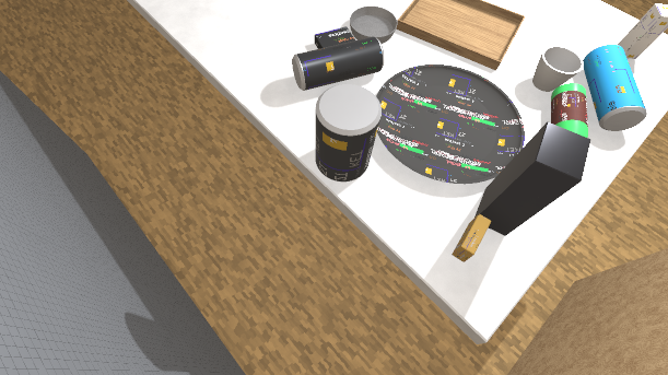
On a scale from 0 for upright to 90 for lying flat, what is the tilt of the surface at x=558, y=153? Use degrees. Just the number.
90

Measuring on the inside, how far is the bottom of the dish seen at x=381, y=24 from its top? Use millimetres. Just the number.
15

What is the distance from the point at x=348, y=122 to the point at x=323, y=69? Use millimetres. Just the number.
167

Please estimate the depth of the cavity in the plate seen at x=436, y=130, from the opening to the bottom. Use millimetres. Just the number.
13

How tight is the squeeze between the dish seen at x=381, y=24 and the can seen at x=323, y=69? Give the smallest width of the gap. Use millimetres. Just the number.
27

